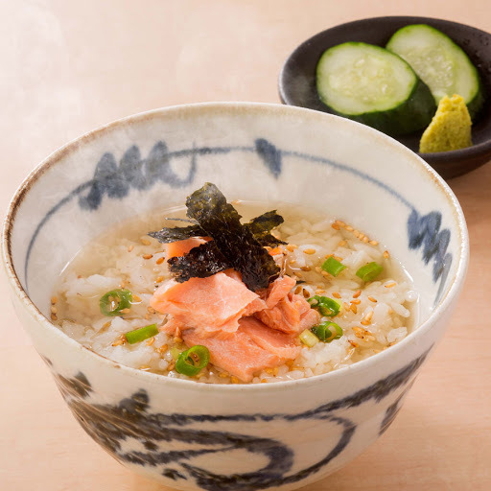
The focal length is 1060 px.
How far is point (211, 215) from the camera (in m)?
0.268
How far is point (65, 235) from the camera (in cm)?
28.6
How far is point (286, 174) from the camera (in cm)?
30.9
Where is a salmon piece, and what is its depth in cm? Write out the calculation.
Location: (246, 348)
Opposite edges: (186, 344), (299, 350)
Size in pixels = √((299 - 186)² + (350 - 344)²) = 113 px
True size ≈ 2.7 cm
Depth = focal length × true size / size in pixels = 1060 × 2.7 / 113 = 25.3 cm
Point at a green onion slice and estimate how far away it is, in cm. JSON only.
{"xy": [193, 361], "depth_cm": 25.4}
